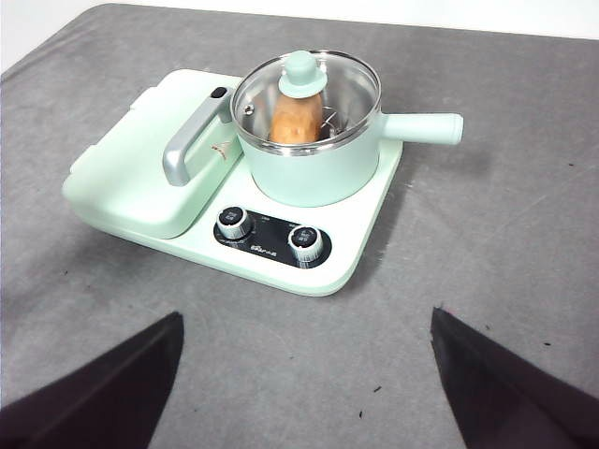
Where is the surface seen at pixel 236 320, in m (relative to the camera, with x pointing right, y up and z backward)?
(-0.076, -0.105, -0.453)

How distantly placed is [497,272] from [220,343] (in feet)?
0.986

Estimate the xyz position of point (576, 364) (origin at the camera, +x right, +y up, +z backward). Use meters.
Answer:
(0.244, -0.128, -0.383)

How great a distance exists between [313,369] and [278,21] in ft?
2.237

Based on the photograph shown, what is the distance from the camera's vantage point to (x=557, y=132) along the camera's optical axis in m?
0.557

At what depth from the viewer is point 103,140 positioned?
0.535 meters

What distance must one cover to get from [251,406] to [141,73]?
63.9 centimetres

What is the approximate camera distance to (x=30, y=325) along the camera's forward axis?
0.484 m

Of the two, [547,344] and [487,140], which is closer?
[547,344]

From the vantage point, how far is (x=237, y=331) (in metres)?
0.446

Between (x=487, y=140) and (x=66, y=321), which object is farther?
(x=487, y=140)

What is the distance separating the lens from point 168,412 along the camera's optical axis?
0.405m

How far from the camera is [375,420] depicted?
14.84 inches

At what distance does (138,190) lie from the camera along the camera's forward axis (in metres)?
0.467

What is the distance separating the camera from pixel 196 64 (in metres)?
0.775

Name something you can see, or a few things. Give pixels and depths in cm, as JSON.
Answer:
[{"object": "steamer", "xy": [309, 158], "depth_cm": 40.3}, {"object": "orange-brown potato", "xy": [296, 119], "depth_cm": 43.0}]

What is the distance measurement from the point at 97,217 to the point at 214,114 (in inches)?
6.97
